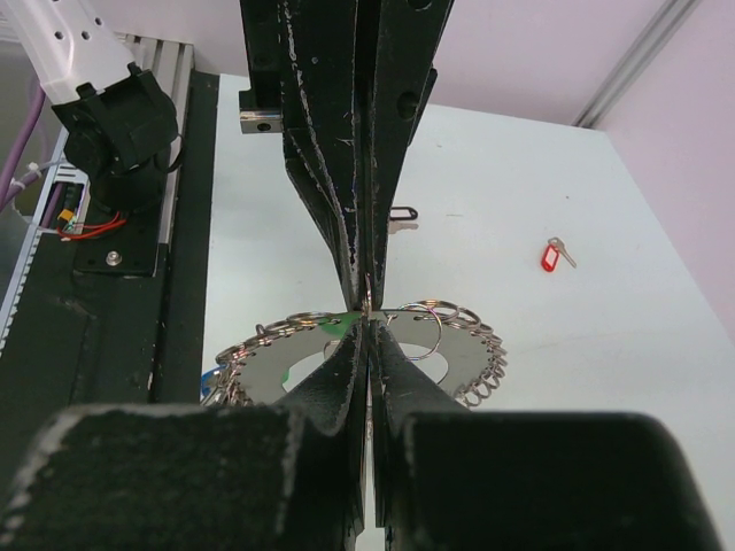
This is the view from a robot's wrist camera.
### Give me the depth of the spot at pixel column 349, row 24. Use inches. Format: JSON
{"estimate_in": 4.7}

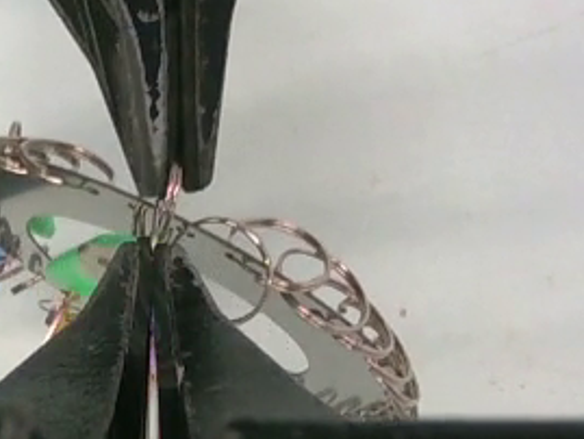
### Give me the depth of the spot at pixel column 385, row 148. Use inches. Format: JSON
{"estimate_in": 18.6}

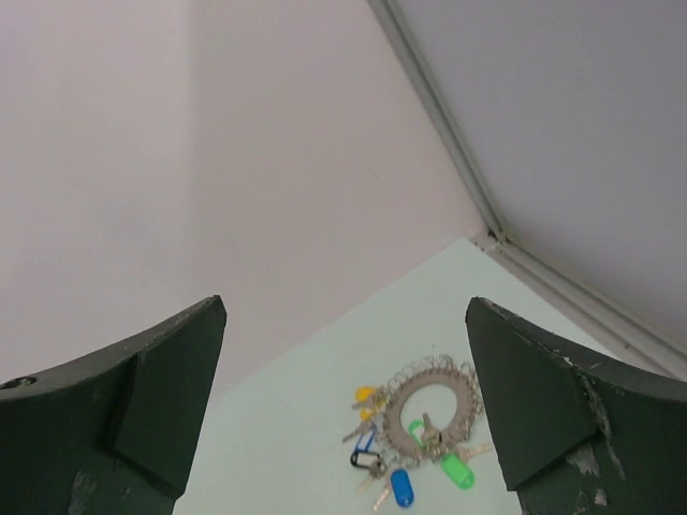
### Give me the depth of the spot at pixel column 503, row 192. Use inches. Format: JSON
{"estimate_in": 29.7}

